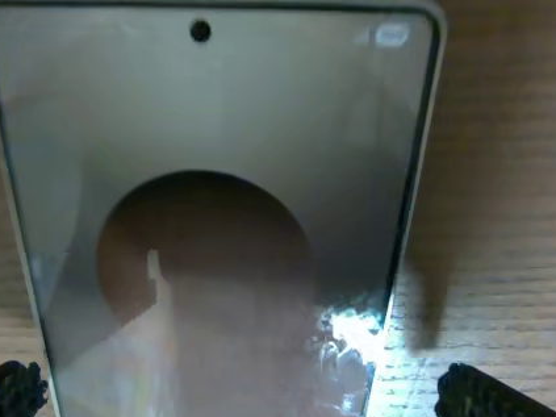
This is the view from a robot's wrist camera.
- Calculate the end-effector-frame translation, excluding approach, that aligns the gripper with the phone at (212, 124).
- left 0.4 cm, then up 5.7 cm
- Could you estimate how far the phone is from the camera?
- 7.5 cm
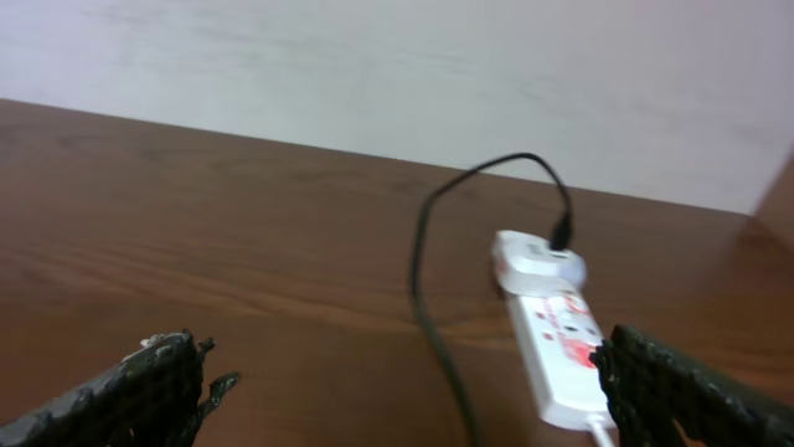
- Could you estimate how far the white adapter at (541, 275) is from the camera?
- 33.3 cm
